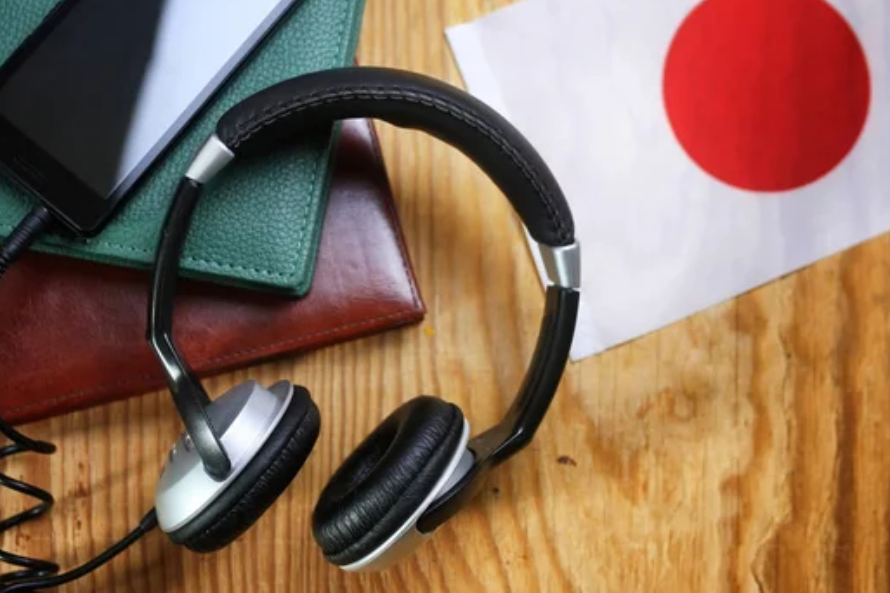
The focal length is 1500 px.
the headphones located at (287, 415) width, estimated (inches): 6.1
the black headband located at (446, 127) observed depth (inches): 22.3
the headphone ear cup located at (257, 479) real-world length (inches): 2.7
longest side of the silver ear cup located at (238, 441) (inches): 2.7
